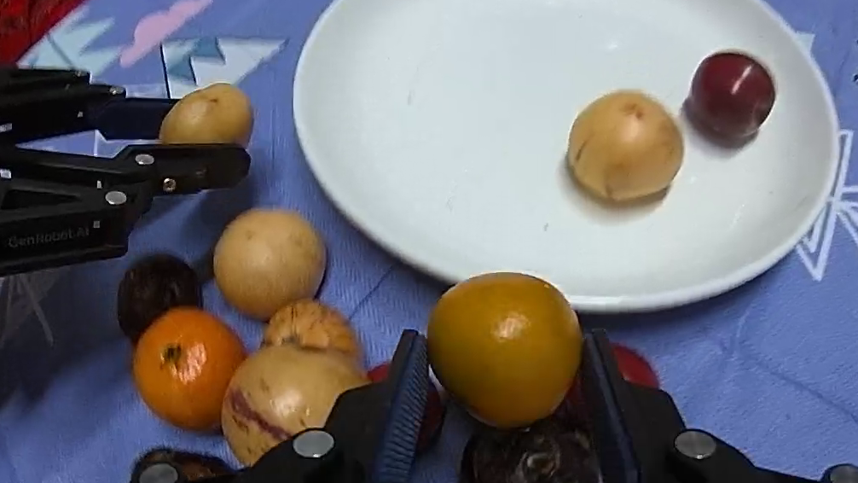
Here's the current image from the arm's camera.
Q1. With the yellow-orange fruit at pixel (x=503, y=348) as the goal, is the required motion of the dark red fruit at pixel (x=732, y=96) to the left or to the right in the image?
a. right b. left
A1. b. left

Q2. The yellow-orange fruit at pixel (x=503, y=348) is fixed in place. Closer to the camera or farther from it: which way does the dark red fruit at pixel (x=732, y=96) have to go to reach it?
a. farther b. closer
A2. b. closer

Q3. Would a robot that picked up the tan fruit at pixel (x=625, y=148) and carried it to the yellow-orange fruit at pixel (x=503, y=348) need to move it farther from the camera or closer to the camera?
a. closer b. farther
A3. a. closer

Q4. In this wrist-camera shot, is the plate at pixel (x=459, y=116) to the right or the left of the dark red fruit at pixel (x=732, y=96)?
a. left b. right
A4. a. left

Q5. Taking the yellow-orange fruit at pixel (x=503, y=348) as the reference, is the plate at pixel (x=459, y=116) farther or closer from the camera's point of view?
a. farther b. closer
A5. a. farther

